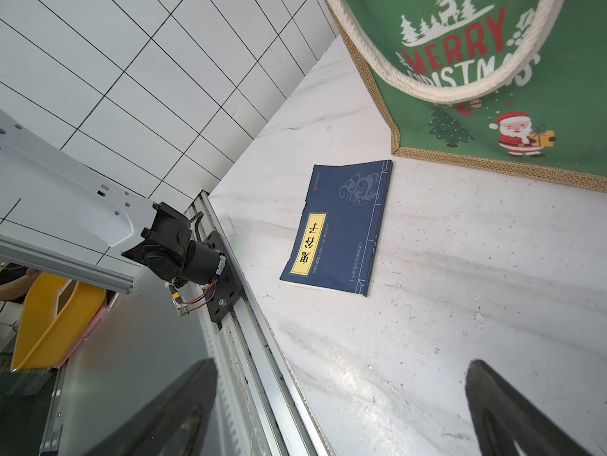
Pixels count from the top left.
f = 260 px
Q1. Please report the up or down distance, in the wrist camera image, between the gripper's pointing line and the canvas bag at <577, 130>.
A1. up 62 millimetres

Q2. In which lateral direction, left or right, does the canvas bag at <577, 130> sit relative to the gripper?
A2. right

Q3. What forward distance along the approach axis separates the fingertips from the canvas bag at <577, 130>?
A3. 155 millimetres

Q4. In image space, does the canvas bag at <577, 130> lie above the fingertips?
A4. yes

